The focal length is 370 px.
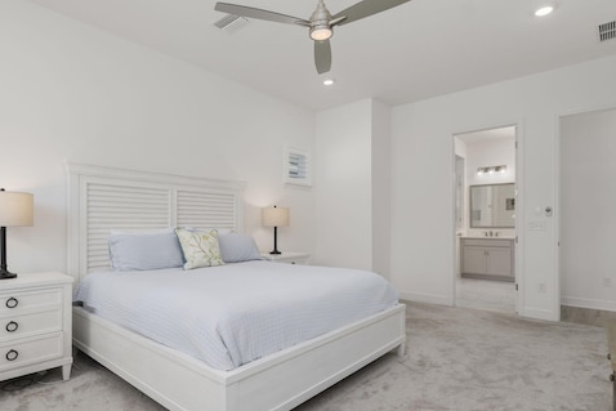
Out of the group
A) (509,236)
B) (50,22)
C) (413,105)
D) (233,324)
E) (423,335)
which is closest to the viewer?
(233,324)

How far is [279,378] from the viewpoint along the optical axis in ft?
5.85

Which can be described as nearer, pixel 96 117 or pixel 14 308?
pixel 14 308

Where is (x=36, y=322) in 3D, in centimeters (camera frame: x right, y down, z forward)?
(-176, 76, 216)

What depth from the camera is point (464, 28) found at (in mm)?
3448

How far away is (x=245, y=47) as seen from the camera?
3.59 m

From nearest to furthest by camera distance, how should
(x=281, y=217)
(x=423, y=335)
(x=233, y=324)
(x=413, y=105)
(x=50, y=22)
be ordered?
(x=233, y=324)
(x=50, y=22)
(x=423, y=335)
(x=281, y=217)
(x=413, y=105)

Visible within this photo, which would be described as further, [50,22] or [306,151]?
[306,151]

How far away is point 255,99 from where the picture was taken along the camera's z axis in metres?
4.66

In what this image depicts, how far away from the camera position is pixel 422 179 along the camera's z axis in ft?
17.2

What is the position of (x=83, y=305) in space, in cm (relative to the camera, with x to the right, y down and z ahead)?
(-175, 78, 264)

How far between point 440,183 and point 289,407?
3.96 metres

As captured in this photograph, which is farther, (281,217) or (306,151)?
(306,151)

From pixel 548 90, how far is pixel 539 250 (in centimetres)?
179

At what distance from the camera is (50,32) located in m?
2.83

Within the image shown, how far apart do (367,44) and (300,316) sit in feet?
9.02

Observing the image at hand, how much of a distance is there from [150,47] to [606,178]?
18.0ft

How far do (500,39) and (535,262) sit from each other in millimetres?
2444

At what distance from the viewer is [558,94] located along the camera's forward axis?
4.41 m

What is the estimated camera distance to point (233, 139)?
4349 millimetres

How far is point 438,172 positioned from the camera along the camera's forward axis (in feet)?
16.8

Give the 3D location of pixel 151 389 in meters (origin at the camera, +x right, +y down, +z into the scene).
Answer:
(-0.87, 1.02, 1.89)

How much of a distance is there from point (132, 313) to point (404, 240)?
4062 mm
